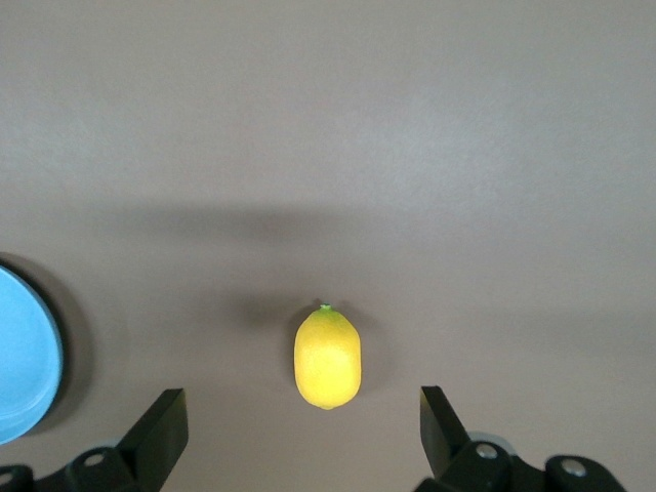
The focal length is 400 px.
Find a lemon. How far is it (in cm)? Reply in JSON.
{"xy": [328, 359], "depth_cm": 32.4}
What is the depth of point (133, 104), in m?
0.359
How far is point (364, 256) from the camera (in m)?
0.368
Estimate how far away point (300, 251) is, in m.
0.370
